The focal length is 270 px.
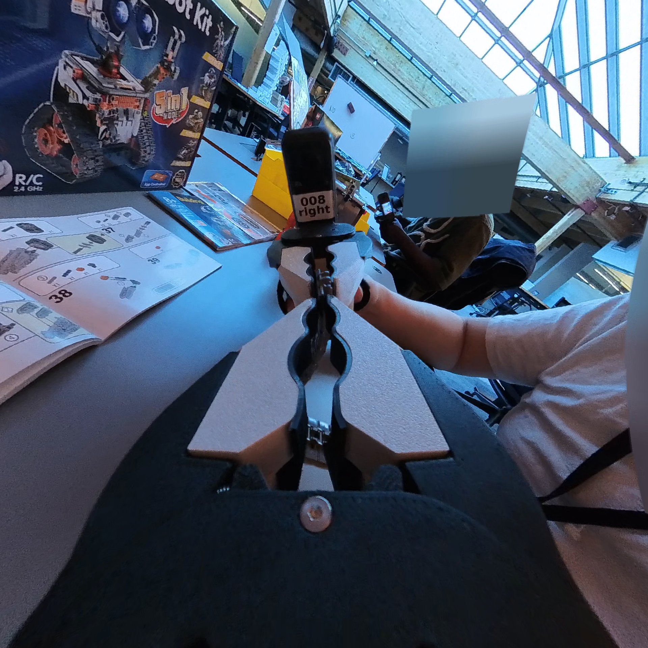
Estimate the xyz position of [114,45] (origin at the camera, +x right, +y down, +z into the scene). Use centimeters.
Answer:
(-18.2, -24.3, 23.7)

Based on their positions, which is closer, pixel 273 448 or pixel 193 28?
pixel 273 448

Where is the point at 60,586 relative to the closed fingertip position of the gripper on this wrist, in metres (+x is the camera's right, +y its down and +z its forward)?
(-0.043, 0.058, -0.108)

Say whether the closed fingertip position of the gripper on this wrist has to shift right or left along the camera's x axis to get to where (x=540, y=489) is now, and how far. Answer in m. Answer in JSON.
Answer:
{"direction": "right", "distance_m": 0.241}

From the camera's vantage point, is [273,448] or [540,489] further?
[540,489]

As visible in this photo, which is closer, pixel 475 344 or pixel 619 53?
pixel 475 344

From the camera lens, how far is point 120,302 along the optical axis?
216mm

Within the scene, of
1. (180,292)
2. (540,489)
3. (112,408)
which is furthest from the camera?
(540,489)

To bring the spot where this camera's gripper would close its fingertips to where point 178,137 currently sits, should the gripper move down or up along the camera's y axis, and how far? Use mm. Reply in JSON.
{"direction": "up", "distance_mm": 237}

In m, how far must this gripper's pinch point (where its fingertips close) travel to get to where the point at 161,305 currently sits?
0.18

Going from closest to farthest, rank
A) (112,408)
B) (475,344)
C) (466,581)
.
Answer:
1. (466,581)
2. (112,408)
3. (475,344)

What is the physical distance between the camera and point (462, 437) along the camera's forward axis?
0.220ft

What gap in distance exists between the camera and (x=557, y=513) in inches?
10.77

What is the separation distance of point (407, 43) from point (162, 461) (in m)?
6.71

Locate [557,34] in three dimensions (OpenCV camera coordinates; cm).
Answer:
(418.3, -518.8, 487.3)

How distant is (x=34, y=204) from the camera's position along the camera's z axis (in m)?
0.25

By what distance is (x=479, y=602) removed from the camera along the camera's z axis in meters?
0.04

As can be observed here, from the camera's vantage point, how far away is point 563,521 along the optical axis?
0.27 m

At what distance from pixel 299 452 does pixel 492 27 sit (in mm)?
7963

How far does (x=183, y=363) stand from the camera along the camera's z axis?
0.22 m

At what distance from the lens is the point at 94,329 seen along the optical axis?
7.64 inches

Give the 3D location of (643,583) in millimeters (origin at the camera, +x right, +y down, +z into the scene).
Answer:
(258, 210, 220)

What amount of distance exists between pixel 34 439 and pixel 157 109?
353 millimetres

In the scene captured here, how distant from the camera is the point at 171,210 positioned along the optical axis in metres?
0.37

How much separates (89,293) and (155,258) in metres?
0.10

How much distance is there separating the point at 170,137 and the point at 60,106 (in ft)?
0.45

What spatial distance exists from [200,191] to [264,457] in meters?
0.53
